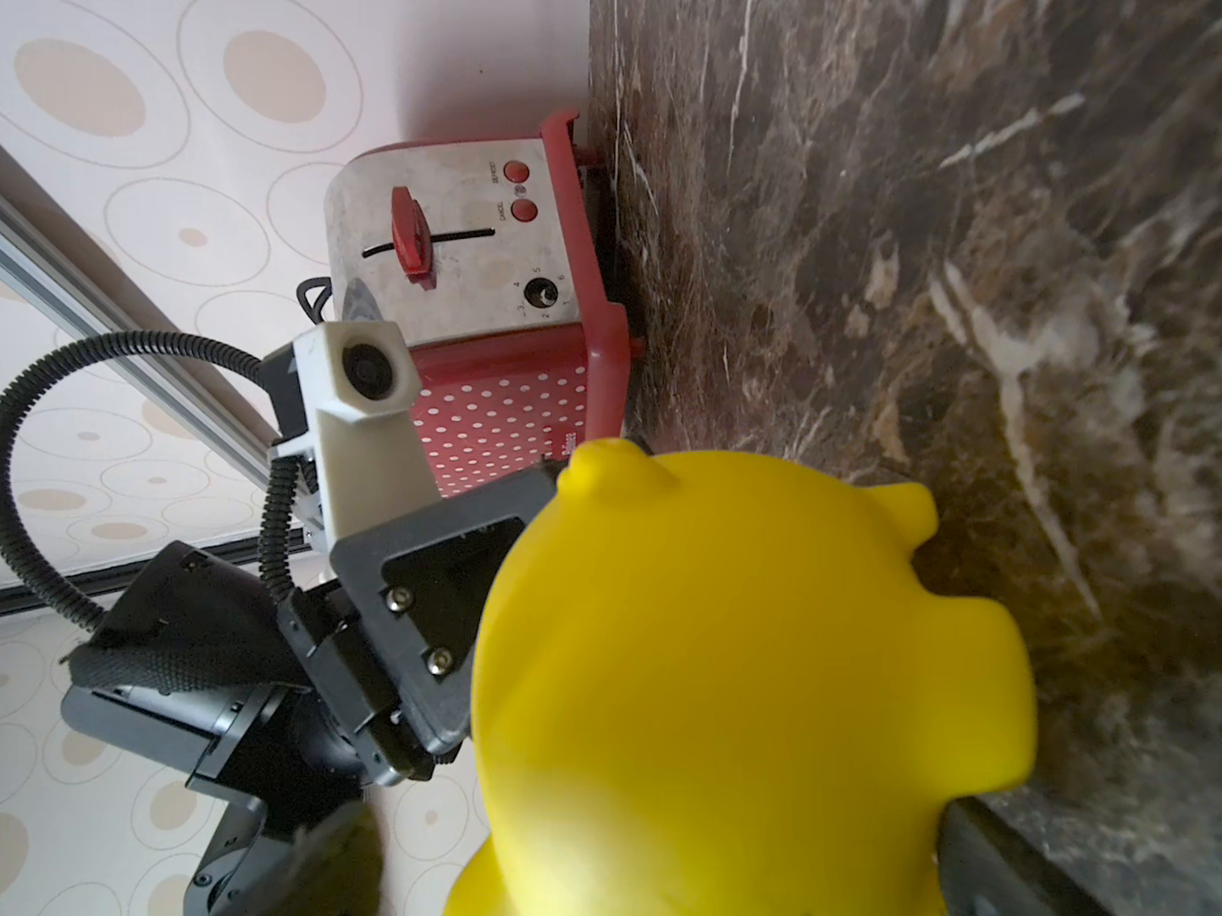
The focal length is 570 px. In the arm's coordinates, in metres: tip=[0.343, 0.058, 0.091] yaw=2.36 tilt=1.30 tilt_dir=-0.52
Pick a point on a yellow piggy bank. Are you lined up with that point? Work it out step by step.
Yellow piggy bank: pixel (742, 710)
Spot straight below the gripper: (1061, 702)
Gap right in the picture ≈ -0.005 m
Gap up in the picture ≈ 0.021 m
Picture right, in the arm's axes = (cos(yaw), sin(yaw)) = (cos(2.36), sin(2.36)) = (-0.710, 0.704)
Picture up, in the arm's axes = (-sin(yaw), cos(yaw)) = (-0.704, -0.710)
Move = gap right × picture right + gap up × picture up = -0.005 × (-0.710, 0.704) + 0.021 × (-0.704, -0.710) = (-0.011, -0.018) m
Goal = tip + move = (0.343, 0.058) + (-0.011, -0.018) = (0.332, 0.040) m
Distance to move = √((-0.011)² + (-0.018)²) = 0.021 m
Lined up (within 0.02 m)? 0.021 ≥ 0.02, so no
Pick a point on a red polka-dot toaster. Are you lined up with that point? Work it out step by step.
Red polka-dot toaster: pixel (460, 238)
Spot straight below the gripper: (1061, 702)
Gap right in the picture ≈ -0.348 m
Gap up in the picture ≈ -0.016 m (measured parallel to the ground, though from here the point appears above the landing spot)
Picture right, in the arm's axes = (cos(yaw), sin(yaw)) = (cos(2.36), sin(2.36)) = (-0.710, 0.704)
Picture up, in the arm's axes = (-sin(yaw), cos(yaw)) = (-0.704, -0.710)
Move = gap right × picture right + gap up × picture up = -0.348 × (-0.710, 0.704) + (-0.016) × (-0.704, -0.710) = (0.258, -0.234) m
Goal = tip + move = (0.343, 0.058) + (0.258, -0.234) = (0.601, -0.176) m
Distance to move = √(0.258² + (-0.234)²) = 0.348 m
Lined up (within 0.02 m)? 0.348 ≥ 0.02, so no
